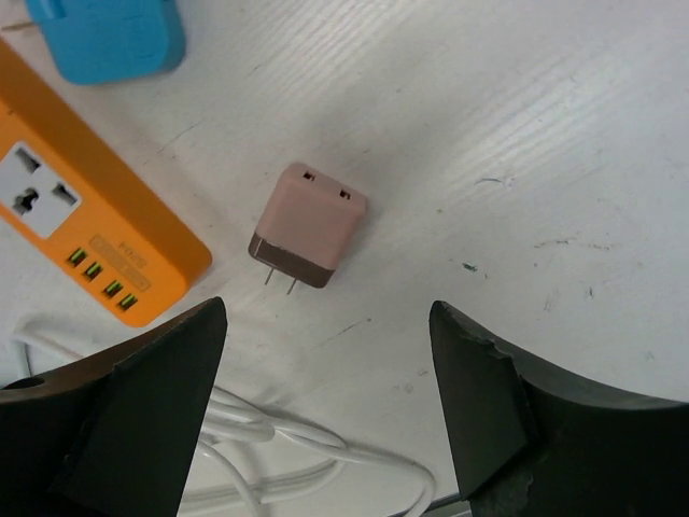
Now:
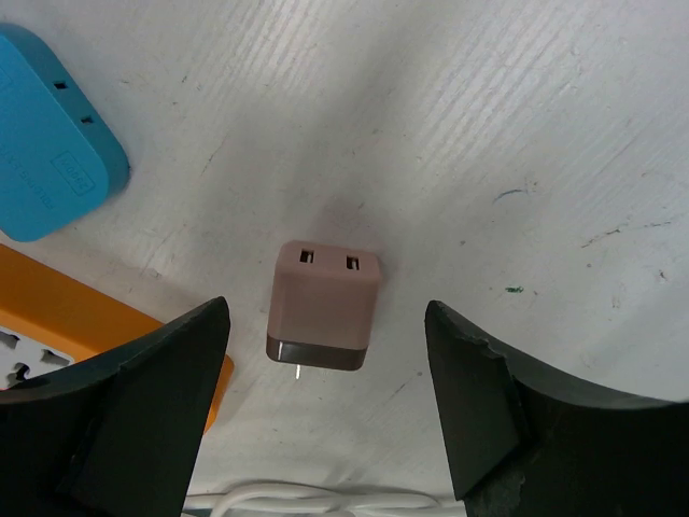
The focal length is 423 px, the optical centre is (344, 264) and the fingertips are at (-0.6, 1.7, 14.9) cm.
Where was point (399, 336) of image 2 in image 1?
[362, 279]
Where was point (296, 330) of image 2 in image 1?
[280, 235]
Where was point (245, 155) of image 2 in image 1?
[286, 75]
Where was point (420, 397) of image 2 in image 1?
[362, 343]
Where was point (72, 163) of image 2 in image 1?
[141, 27]
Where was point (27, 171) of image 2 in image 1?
[99, 21]
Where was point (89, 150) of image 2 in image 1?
[160, 21]
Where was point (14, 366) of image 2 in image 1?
[25, 190]
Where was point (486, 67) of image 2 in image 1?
[501, 67]
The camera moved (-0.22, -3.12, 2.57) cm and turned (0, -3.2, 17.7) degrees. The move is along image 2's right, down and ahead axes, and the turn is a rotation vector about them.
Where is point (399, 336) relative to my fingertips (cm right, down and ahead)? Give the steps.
Same point in image 1: (362, 279)
Lens distortion: small
Corrected for the turn = (362, 279) rotated by (0, 3.2, -17.7) degrees = (389, 269)
Shift in y = 269 - 336 = -67 px
Pixels from centre = 269 - 264 = 5 px
Depth = (focal length * move down - pixels from centre * move ahead) / shift = (423 * (-3.12) - 5 * 2.57) / (-67) = (-1319.76 - 12.85) / (-67) = -1332.61 / (-67) = 19.9 cm
Right of the camera = (x - centre x) * depth / focal length = (399 - 344) * 19.9 / 423 = 2.6 cm
Down from the camera = (y - centre y) * depth / focal length = (336 - 264) * 19.9 / 423 = 3.4 cm
From the fingertips = (right, down, depth) - fingertips = (2.6, 3.4, 19.9) - (-0.6, 1.7, 14.9) = (3.2, 1.7, 5.0) cm
Between the fingers? no
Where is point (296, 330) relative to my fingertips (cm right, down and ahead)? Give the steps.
Same point in image 1: (280, 235)
Lens distortion: small
Corrected for the turn = (280, 235) rotated by (0, 3.2, -17.7) degrees = (298, 252)
Shift in y = 252 - 330 = -78 px
Pixels from centre = 252 - 264 = -12 px
Depth = (focal length * move down - pixels from centre * move ahead) / shift = (423 * (-3.12) - (-12) * 2.57) / (-78) = (-1319.76 - (-30.84)) / (-78) = -1288.92 / (-78) = 16.5 cm
Right of the camera = (x - centre x) * depth / focal length = (296 - 344) * 16.5 / 423 = -1.9 cm
Down from the camera = (y - centre y) * depth / focal length = (330 - 264) * 16.5 / 423 = 2.6 cm
From the fingertips = (right, down, depth) - fingertips = (-1.9, 2.6, 16.5) - (-0.6, 1.7, 14.9) = (-1.3, 0.9, 1.6) cm
Between the fingers? maybe
